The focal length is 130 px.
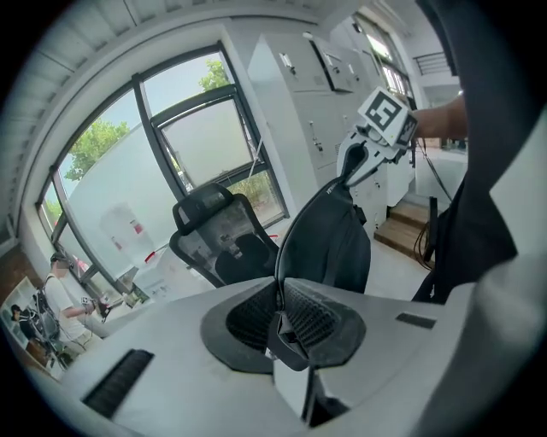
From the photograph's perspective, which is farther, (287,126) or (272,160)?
(272,160)

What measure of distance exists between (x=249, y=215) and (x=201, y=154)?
89.1cm

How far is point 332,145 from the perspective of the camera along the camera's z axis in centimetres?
67.0

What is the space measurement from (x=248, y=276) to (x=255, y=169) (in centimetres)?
98.2

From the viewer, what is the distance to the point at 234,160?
48.67 inches

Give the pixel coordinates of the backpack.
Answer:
(329,244)

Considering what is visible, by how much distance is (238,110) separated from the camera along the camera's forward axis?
1022mm

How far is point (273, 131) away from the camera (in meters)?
0.864

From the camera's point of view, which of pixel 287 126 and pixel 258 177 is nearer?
pixel 287 126

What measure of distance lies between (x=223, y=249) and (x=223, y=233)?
0.292ft

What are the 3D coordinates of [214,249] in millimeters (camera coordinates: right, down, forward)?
(-325, 172, 632)

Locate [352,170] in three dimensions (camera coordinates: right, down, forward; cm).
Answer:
(17.2, -10.5, 25.4)

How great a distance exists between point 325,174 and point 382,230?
3.232ft

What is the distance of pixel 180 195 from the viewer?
989 mm

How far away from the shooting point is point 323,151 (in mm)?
663

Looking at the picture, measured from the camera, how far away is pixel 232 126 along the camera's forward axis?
110.0 cm

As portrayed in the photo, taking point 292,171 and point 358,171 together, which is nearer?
point 358,171

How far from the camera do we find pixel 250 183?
53.31 inches
